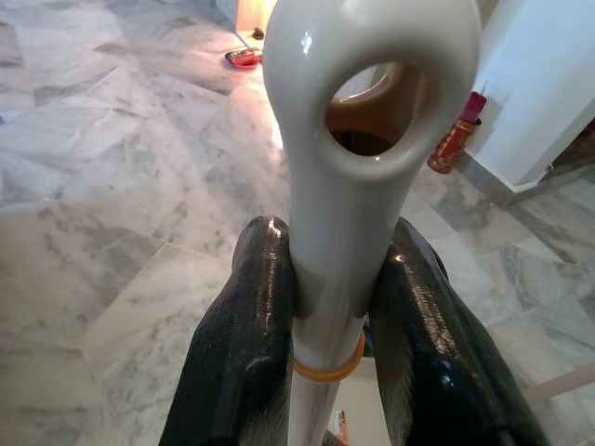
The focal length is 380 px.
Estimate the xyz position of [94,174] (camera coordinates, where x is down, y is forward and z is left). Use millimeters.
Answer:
(-147, 1097, 622)

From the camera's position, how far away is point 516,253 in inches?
50.82

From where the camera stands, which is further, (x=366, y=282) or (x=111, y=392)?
(x=111, y=392)

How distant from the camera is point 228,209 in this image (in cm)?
112.1

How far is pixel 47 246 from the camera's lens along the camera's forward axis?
0.916 meters

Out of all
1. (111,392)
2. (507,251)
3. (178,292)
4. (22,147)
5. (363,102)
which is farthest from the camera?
(507,251)

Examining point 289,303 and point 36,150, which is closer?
point 289,303

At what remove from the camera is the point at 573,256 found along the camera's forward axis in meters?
1.353

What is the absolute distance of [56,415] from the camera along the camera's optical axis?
2.463 ft

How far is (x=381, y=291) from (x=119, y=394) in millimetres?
877

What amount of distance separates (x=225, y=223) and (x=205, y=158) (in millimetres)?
293

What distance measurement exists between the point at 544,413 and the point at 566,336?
0.296 meters

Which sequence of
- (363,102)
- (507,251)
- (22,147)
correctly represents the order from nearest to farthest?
(363,102), (22,147), (507,251)

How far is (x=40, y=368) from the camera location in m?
0.790

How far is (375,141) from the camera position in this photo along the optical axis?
67 mm

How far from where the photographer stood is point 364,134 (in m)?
0.067

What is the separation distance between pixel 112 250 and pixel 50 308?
0.186m

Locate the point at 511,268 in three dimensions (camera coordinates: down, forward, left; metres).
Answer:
(0.147, 1.234, -0.687)

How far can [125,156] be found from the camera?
3.854 ft

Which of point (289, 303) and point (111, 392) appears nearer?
point (289, 303)

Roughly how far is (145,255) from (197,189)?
0.917ft

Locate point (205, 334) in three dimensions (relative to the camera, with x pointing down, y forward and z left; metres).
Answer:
(0.018, 0.062, 0.016)

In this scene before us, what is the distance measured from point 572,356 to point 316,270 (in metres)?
1.282
